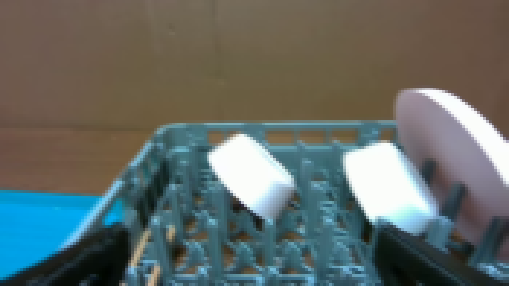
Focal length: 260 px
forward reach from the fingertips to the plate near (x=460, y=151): 5.0 inches
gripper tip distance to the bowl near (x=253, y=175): 6.9 inches
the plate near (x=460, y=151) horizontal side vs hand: right
